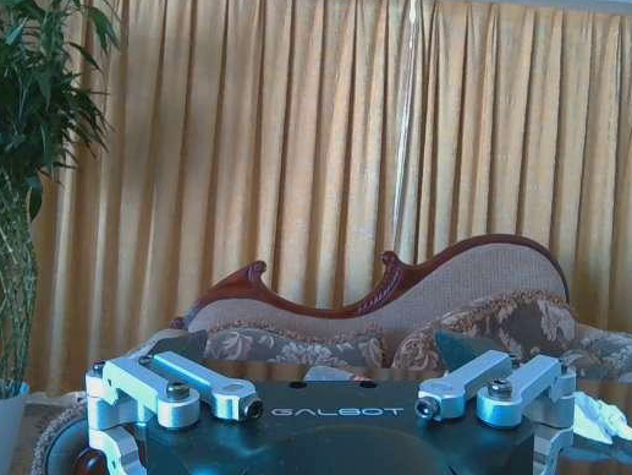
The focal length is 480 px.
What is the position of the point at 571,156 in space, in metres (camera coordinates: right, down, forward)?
(1.429, -0.457, 2.728)

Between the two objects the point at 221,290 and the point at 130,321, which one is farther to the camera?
the point at 130,321

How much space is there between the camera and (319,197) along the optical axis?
101.63 inches

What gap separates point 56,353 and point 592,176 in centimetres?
306.7

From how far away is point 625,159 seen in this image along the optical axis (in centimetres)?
276.3

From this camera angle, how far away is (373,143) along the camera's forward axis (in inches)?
101.71

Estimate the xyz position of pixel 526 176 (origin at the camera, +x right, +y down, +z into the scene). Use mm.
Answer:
(1173, -339, 2721)

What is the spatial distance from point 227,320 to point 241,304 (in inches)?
4.18

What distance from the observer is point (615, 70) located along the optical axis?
274.1cm

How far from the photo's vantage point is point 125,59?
2.47 m

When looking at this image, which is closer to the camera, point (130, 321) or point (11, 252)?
point (11, 252)

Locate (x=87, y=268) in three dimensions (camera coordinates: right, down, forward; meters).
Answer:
(-1.198, 0.163, 2.476)

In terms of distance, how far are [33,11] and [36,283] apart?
1.09 meters

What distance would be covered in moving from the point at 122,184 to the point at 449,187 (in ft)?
5.78

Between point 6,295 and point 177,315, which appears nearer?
point 6,295

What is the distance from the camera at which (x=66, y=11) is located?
6.162 ft

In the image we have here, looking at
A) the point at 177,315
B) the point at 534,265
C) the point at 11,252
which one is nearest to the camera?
the point at 11,252

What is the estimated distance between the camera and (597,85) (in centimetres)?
273.9

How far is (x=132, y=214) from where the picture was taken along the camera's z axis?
2505 millimetres

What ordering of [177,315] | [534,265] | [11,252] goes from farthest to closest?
[177,315] > [534,265] > [11,252]

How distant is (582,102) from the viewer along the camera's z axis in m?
2.73

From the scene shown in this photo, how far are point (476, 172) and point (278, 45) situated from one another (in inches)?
50.48

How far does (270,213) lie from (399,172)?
72.6 cm
